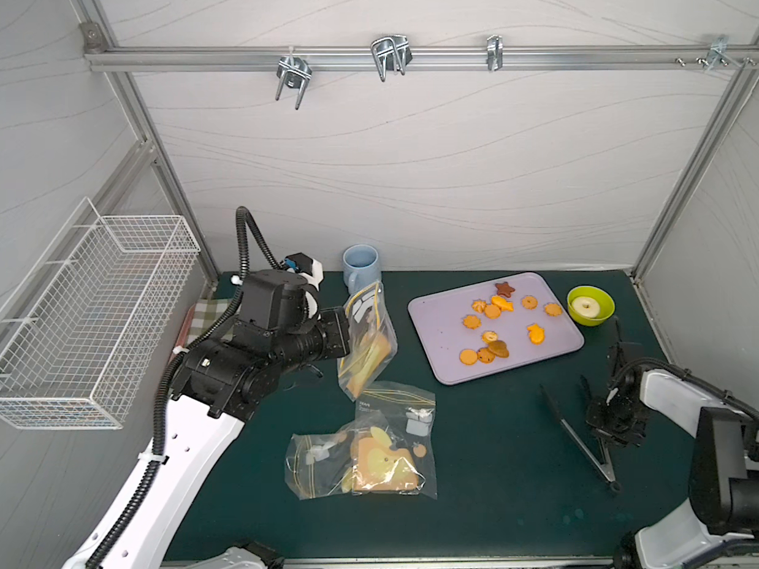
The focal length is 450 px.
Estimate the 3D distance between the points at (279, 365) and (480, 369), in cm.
63.3
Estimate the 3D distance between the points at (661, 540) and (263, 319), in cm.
59.8
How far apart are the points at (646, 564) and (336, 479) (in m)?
0.512
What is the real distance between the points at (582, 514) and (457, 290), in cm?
56.6
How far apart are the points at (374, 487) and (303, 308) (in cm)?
45.5
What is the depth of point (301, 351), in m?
0.550
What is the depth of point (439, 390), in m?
1.009
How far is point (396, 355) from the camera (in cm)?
87.6
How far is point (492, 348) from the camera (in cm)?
106.6
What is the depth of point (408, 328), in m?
1.136
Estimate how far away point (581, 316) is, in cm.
111.8
